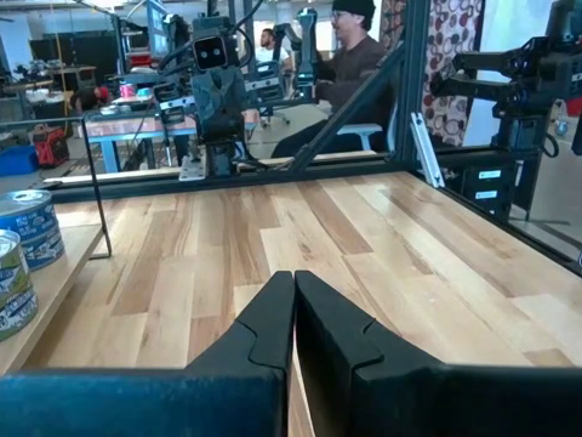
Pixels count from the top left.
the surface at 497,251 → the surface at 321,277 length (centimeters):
21.4
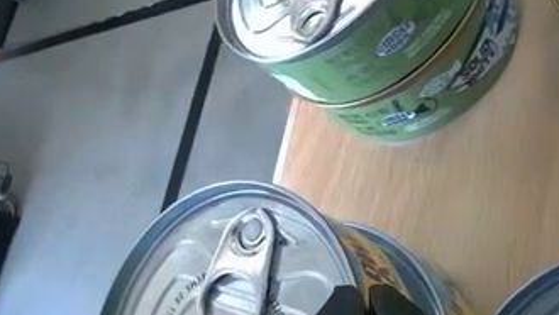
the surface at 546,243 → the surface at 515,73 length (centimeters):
5.9
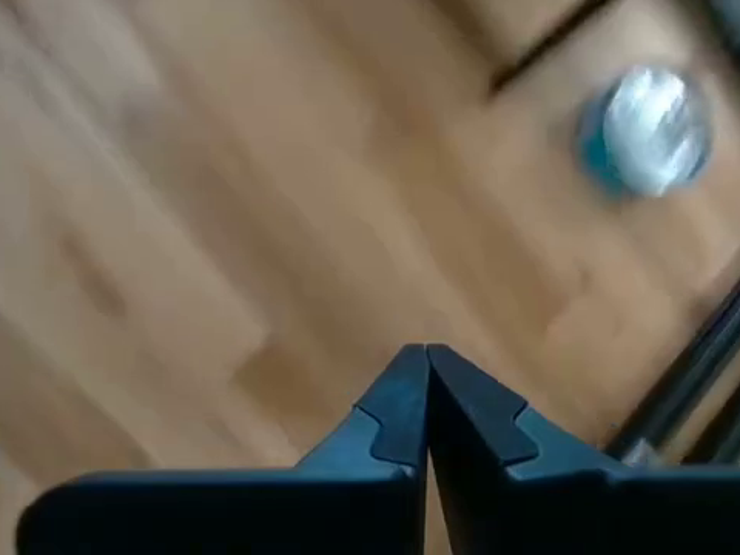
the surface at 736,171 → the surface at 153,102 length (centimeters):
43.3
